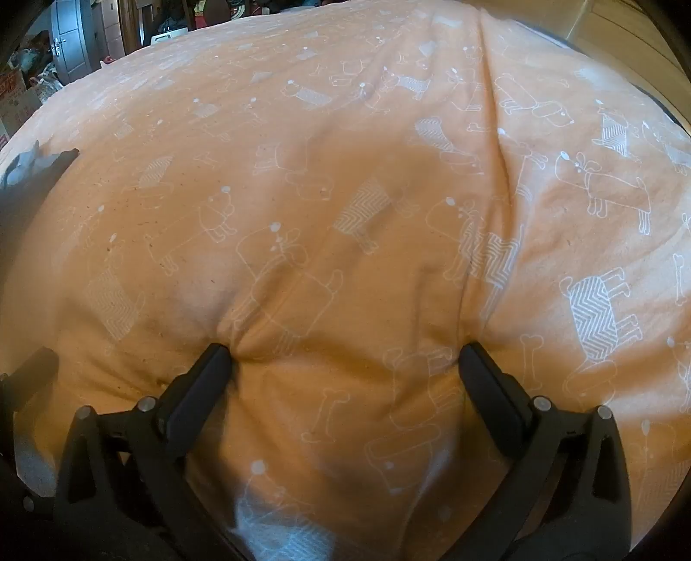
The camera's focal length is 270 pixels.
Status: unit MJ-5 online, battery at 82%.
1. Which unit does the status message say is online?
The unit that is online is MJ-5.
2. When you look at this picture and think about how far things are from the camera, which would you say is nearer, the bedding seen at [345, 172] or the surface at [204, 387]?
The surface at [204, 387]
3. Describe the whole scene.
Two black gripper fingers press into a wrinkled orange fabric that fills most of the view. The fabric is printed with white outlines of dogs and bones. A cluttered room with a blue-grey door is visible in the top left corner.
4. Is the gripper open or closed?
The gripper is open, with a gap between its two fingers.
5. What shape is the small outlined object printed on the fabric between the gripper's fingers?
It is shaped like a bone, with a knobbly end at each side.
